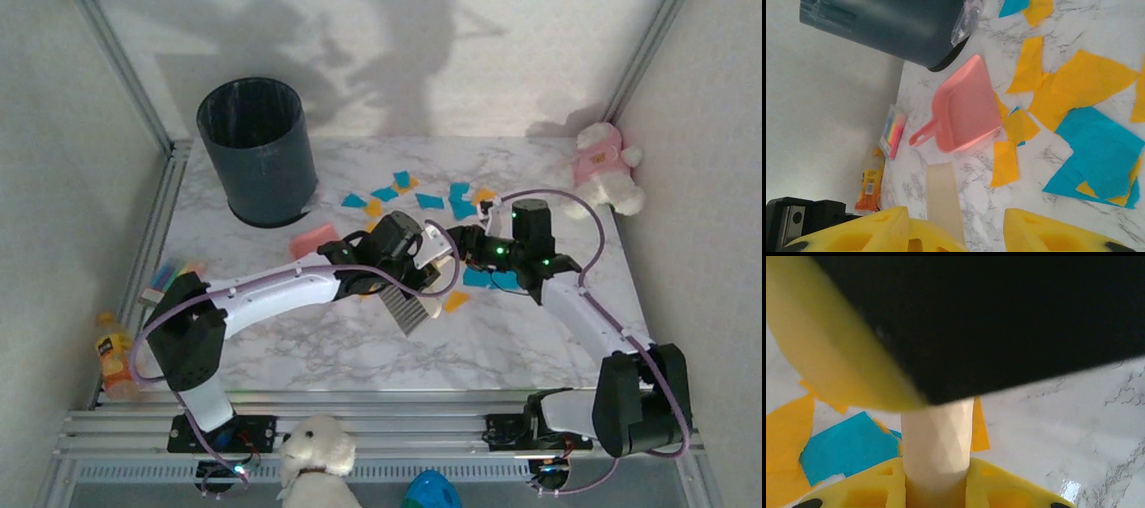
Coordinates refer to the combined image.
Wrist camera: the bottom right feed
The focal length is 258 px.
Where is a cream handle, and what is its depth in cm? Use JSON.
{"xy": [938, 441], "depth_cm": 7.2}
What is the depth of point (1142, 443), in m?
0.239
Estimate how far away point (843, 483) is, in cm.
7.8
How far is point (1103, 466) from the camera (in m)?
0.233
